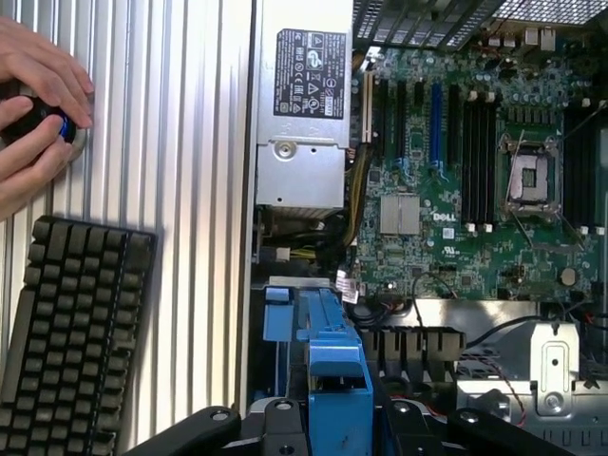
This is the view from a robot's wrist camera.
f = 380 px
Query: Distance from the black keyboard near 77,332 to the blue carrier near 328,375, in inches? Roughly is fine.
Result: 14
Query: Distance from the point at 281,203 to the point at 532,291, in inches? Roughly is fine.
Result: 13
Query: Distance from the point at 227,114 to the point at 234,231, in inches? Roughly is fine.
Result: 5
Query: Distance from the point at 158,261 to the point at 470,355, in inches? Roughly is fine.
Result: 14
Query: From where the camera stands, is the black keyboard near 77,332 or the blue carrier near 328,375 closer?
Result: blue carrier
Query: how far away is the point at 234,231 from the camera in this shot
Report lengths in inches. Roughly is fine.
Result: 17
